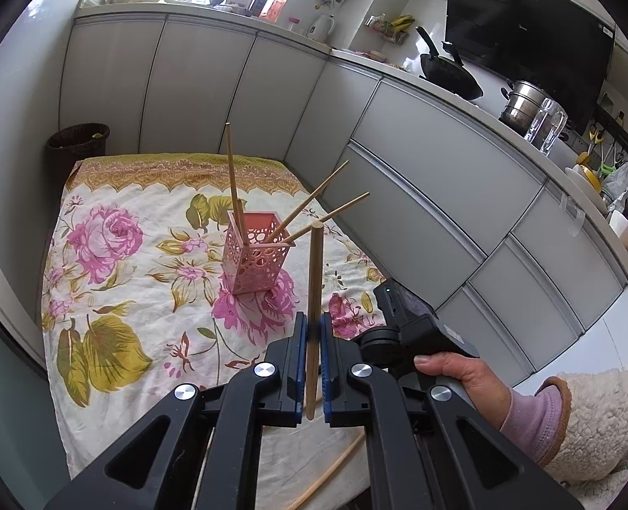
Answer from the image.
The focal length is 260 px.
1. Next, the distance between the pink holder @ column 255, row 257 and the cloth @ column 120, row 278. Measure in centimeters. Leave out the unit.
21.0
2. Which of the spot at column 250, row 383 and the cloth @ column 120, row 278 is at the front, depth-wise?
spot at column 250, row 383
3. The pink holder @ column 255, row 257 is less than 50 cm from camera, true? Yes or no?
Yes
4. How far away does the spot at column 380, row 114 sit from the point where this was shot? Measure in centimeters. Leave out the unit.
88.6
